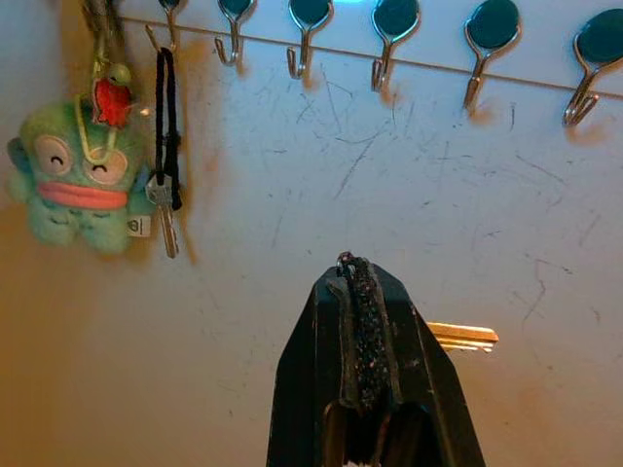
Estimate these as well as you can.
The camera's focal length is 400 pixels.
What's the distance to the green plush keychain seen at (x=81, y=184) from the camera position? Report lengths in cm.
23 centimeters.
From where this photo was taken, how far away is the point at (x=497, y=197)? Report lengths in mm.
183 millimeters.
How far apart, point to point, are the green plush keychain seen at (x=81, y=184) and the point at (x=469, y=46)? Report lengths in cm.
22 centimeters.
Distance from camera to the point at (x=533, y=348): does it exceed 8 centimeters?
Yes.
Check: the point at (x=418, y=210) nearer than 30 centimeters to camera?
Yes.
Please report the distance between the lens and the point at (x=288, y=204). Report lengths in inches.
9 inches.
